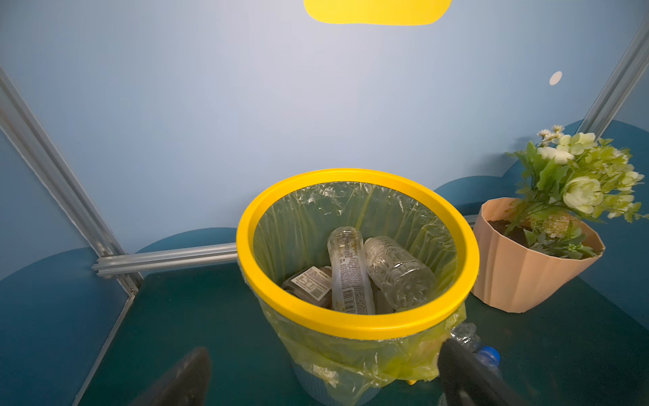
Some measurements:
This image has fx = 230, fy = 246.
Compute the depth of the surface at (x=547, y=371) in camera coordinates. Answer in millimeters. 431 millimeters
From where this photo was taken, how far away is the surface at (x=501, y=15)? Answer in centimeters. 40.1 centimeters
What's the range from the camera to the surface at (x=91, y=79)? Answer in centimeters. 35.3 centimeters
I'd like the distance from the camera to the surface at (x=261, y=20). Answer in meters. 0.351 meters
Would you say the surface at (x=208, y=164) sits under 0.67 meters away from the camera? yes
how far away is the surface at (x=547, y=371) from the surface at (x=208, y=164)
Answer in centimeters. 75.2 centimeters
